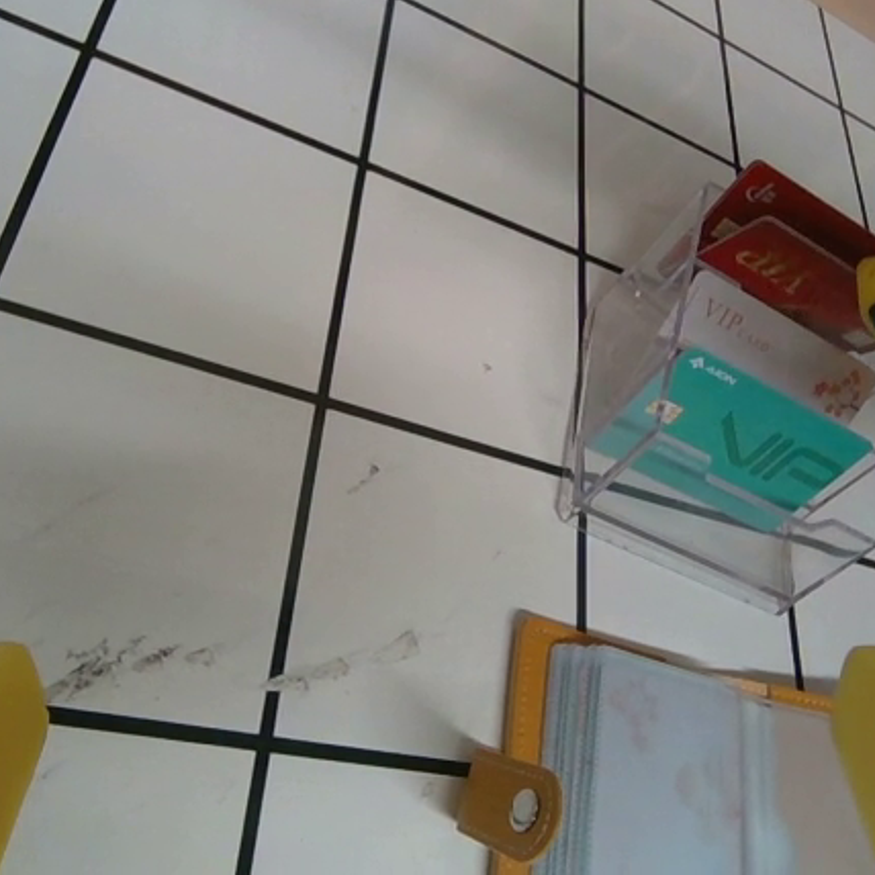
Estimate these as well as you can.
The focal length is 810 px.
- the red VIP card near column 779, row 266 distance (gripper tips): 0.241 m
- the teal card near column 779, row 450 L/R of the fingertips: right
- jaw tips to the teal card near column 779, row 450 forward along the tool axis: 0.178 m
